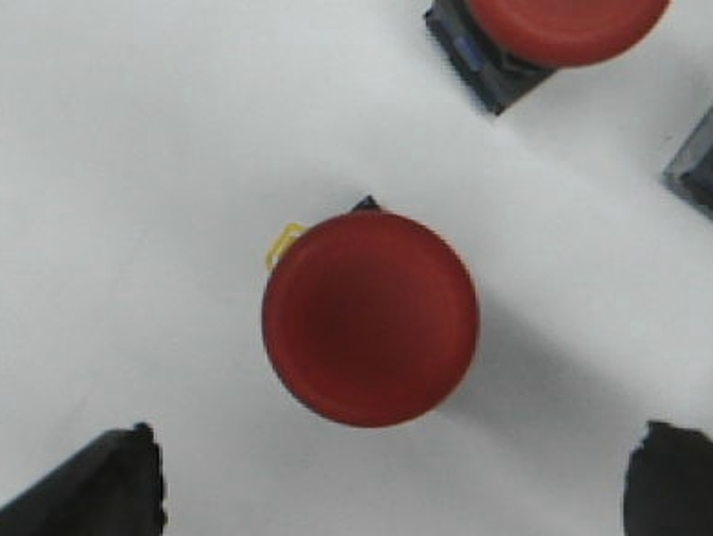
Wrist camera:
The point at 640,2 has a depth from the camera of 15.0 centimetres.
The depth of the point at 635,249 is 22.6 centimetres.
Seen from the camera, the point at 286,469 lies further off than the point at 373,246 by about 7.9 centimetres.
